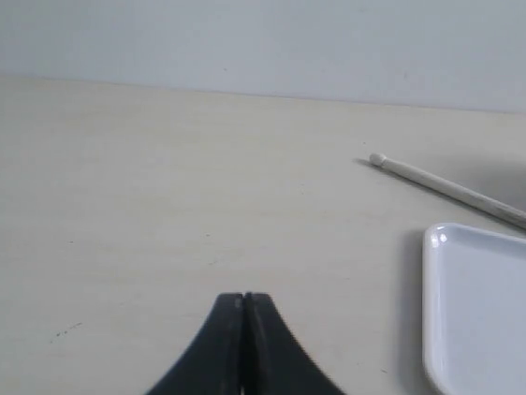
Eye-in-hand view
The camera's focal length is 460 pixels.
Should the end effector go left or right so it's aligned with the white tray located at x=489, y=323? right
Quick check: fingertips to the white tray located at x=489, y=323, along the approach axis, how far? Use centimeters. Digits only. 18.4
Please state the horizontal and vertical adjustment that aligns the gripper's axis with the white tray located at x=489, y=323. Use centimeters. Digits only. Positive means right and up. 17.7, -12.8
